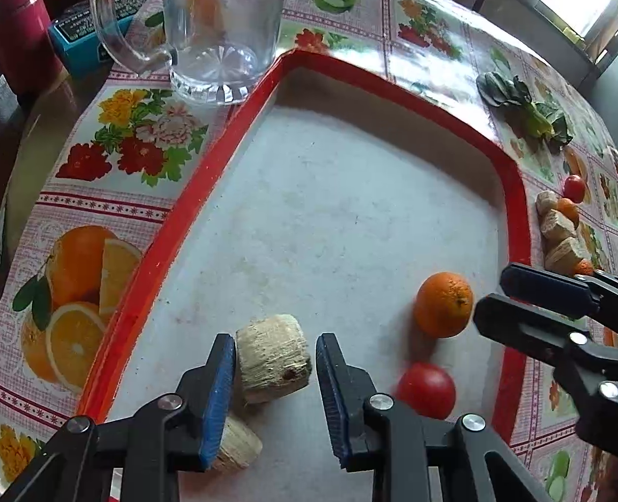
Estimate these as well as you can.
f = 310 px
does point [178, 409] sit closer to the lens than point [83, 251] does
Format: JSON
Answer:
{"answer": true}
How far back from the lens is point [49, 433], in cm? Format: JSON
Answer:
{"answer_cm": 9.7}
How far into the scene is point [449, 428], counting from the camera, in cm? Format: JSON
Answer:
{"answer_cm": 7.1}
